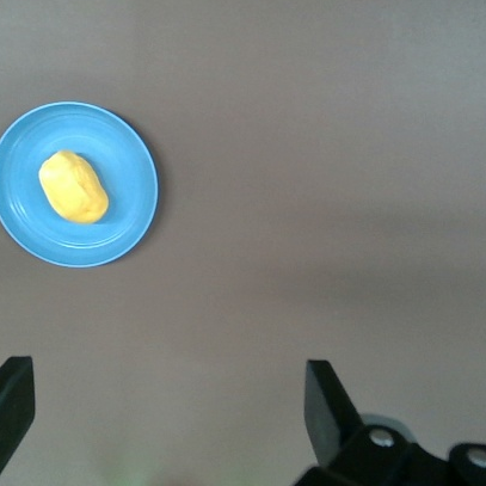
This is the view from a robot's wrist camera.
If the blue plate seen at <84, 128> and the yellow potato were each laid flat in a case, which would need the shorter case, the yellow potato or the blue plate seen at <84, 128>?
Answer:
The yellow potato.
Would it be wrong to call the blue plate seen at <84, 128> the smaller one compared with the yellow potato?
Answer:
Yes.
